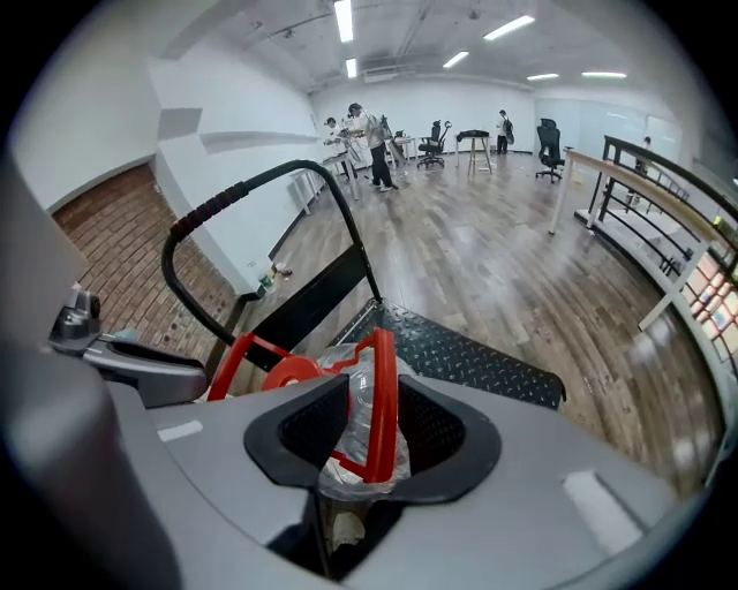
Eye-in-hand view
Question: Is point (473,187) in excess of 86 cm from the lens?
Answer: Yes.

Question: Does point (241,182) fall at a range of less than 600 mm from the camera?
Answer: Yes.

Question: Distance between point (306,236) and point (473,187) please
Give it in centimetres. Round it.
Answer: 248 cm.

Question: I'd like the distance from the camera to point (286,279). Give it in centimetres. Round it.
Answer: 149 cm.

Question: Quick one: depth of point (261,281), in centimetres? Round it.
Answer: 132 cm.

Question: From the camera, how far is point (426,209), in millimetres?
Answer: 1828 mm.

